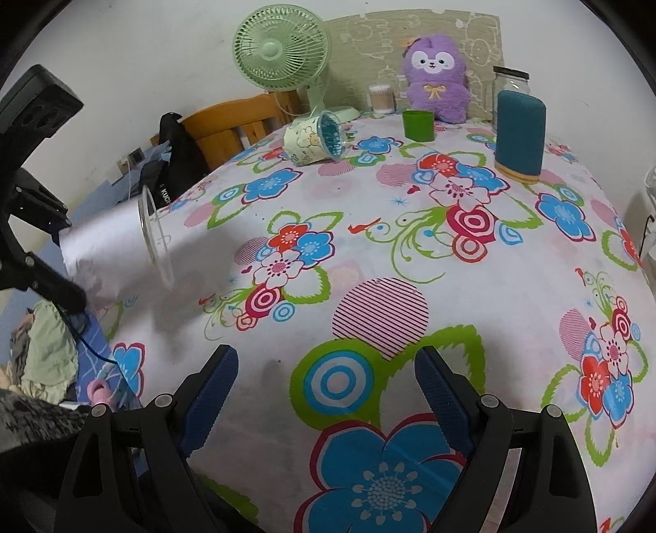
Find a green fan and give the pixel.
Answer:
(281, 45)

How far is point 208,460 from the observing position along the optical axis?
10.6cm

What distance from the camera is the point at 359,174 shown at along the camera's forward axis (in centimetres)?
28.1

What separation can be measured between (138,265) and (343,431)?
0.146m

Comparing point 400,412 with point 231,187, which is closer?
point 400,412

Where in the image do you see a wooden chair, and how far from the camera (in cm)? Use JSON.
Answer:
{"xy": [234, 123], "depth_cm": 72.0}

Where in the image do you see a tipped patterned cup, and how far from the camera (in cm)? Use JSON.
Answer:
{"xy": [316, 140], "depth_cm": 28.8}

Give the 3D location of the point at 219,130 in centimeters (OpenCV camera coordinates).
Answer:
(-40.0, -56.7, 77.1)

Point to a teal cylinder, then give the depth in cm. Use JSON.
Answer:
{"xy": [520, 137], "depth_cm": 18.6}

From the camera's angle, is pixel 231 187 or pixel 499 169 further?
pixel 231 187

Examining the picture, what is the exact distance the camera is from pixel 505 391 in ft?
0.324

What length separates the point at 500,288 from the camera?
0.140 m

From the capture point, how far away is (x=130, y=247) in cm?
11.3

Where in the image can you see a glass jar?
[511,86]

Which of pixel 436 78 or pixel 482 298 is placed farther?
pixel 436 78

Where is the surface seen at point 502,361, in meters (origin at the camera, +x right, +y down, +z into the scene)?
(0.098, 0.045, 0.110)

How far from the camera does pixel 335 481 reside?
0.302 ft

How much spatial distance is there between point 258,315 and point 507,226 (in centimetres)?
21.7

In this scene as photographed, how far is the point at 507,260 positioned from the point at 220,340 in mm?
218

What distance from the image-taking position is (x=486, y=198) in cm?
20.7

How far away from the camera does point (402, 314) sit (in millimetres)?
147

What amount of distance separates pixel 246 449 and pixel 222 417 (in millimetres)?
25

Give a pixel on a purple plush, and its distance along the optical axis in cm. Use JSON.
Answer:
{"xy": [437, 78], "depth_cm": 33.7}
